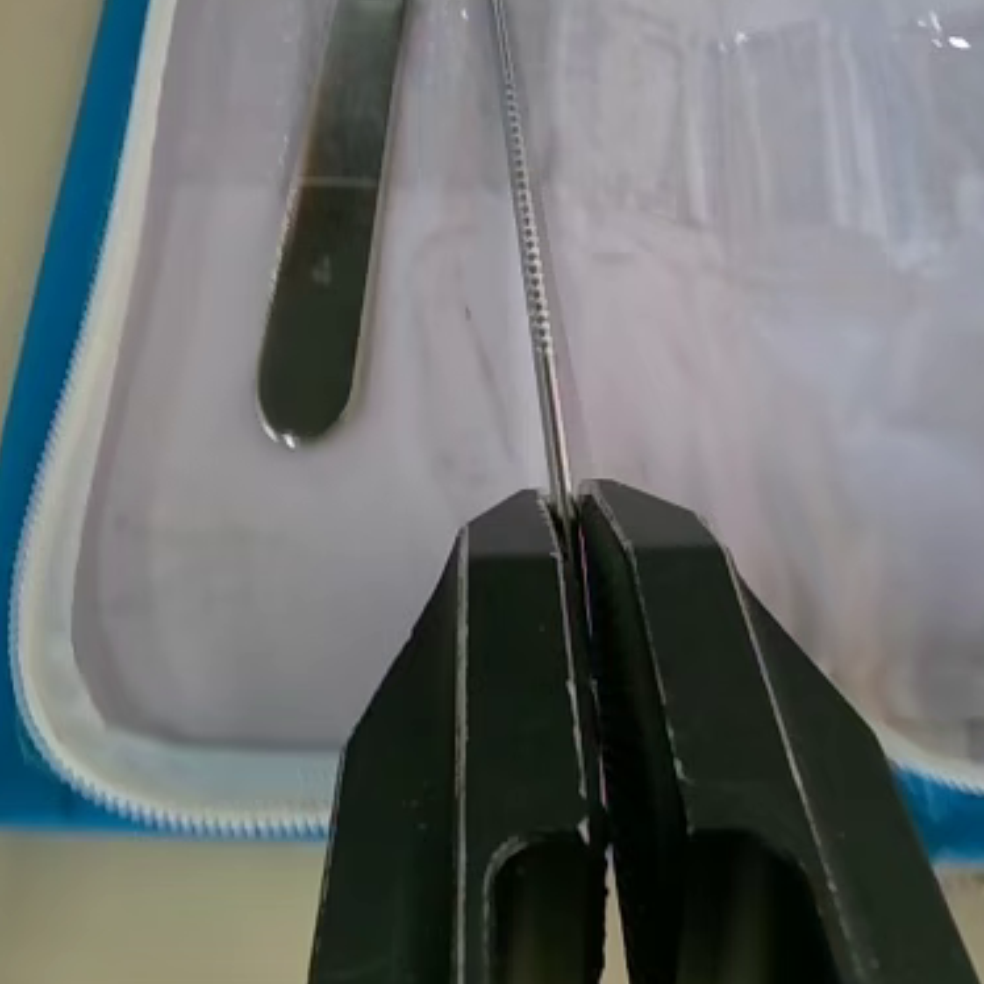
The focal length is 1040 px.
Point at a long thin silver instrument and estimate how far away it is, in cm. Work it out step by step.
Pixel: (317, 317)
Edge pixels: (309, 130), (385, 142)
Apparent span = sqrt((385 - 309)^2 + (142 - 130)^2) = 77 px
True span: about 1.0 cm
Depth = focal length * true span / apparent span = 1040 * 1.0 / 77 = 13.5 cm
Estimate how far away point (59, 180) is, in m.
0.139
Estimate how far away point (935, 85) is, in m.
0.147
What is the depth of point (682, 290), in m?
0.137
